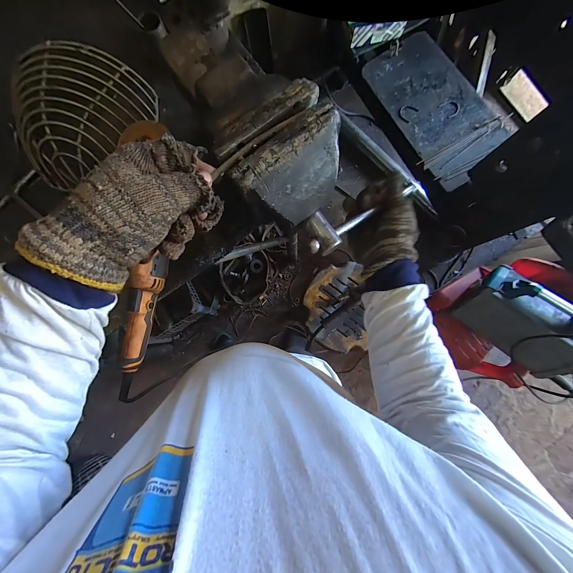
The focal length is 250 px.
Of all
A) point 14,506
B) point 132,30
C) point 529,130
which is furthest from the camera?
point 529,130

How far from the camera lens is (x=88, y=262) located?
191mm

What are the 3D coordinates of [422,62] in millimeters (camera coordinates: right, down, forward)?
(570, -937, 1039)

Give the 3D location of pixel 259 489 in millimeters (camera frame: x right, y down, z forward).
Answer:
(-20, 150, 184)

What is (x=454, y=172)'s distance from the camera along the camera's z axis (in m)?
0.960

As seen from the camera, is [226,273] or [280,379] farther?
[226,273]

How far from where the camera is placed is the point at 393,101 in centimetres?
102.0

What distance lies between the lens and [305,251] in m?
1.318

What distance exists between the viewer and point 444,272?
1.324 m

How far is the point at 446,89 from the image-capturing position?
101.2 centimetres

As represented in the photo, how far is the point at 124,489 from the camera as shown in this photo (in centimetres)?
19.1

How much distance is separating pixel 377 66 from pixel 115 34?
3.283ft

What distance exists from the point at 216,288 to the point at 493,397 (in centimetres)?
150.7

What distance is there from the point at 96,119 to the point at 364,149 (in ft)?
4.231

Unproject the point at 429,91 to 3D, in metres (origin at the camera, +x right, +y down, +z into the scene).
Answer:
(0.580, -0.791, 1.010)

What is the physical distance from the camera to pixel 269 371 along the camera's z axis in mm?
315

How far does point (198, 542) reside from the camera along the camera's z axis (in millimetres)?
151

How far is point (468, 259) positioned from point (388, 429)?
4.666ft

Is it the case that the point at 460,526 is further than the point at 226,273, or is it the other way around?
the point at 226,273

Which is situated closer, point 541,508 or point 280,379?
point 541,508

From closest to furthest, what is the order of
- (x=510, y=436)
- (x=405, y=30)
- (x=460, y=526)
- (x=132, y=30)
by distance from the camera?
1. (x=460, y=526)
2. (x=132, y=30)
3. (x=405, y=30)
4. (x=510, y=436)

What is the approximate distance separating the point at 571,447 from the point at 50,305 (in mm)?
2049

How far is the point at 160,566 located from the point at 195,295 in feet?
3.611
